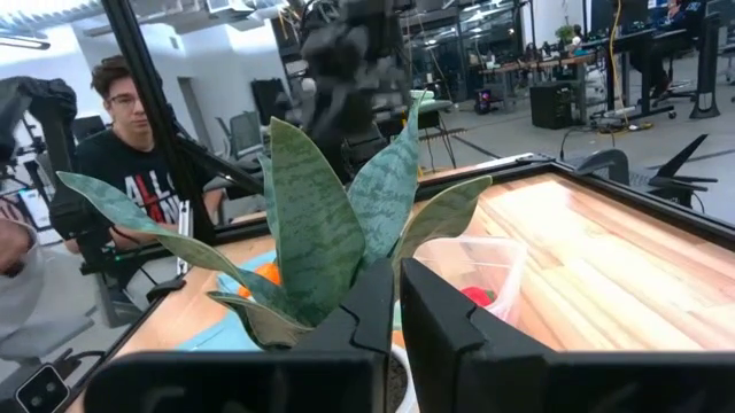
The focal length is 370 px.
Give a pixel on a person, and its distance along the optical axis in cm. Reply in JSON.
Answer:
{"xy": [121, 149], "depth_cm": 134.8}

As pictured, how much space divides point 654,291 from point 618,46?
440.7 centimetres

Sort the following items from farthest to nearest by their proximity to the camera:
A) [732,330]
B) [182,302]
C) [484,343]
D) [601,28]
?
[601,28]
[182,302]
[732,330]
[484,343]

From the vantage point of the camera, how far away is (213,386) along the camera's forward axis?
3.6 cm

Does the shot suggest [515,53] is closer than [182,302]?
No

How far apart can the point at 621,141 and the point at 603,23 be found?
129.3 cm

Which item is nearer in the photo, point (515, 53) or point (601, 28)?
point (601, 28)

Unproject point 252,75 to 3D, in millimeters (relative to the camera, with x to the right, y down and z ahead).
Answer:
(-1301, -1548, 4322)

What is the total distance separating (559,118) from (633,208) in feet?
13.57

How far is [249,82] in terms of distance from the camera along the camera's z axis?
4336 millimetres

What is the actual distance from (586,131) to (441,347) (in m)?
4.53

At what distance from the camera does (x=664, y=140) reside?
10.443 feet

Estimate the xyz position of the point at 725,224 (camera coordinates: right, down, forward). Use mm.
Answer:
(409, 18, 420)

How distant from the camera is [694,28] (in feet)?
11.75

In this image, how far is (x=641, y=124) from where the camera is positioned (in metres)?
3.70

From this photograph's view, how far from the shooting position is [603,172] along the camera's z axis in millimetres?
674

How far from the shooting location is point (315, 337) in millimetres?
62

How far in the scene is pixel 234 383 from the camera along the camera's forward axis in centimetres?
3.6
